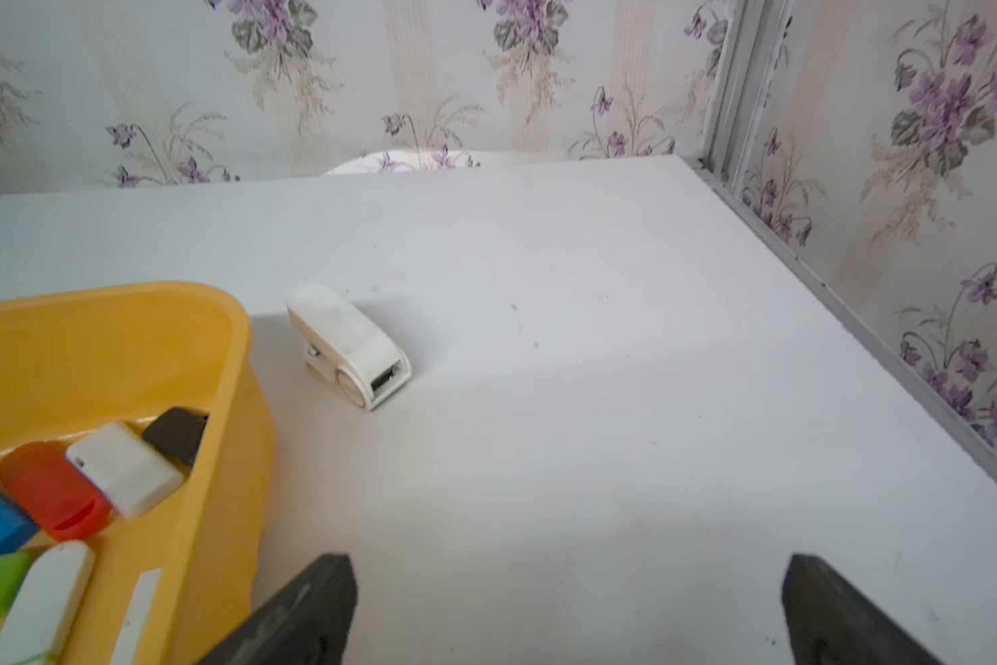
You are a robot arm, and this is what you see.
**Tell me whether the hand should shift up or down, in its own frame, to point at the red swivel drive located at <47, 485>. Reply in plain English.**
For pointing at the red swivel drive located at <47, 485>, the required vertical shift in gripper coordinates is down.

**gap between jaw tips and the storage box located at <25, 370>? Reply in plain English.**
The gap between the jaw tips and the storage box located at <25, 370> is about 24.3 cm.

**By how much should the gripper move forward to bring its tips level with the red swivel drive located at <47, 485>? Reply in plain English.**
The forward offset of the red swivel drive located at <47, 485> from the gripper's fingertips along the tool axis is 6.8 cm.

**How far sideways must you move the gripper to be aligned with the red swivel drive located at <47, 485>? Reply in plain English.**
The left/right gap between the gripper fingers and the red swivel drive located at <47, 485> measures 20.1 cm to the left.

